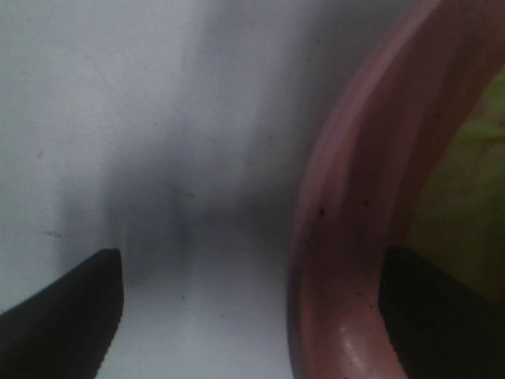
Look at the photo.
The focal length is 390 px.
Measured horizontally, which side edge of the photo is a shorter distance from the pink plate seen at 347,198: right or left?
right
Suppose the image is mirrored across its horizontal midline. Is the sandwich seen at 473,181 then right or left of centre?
right
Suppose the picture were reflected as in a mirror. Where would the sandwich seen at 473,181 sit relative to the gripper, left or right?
left
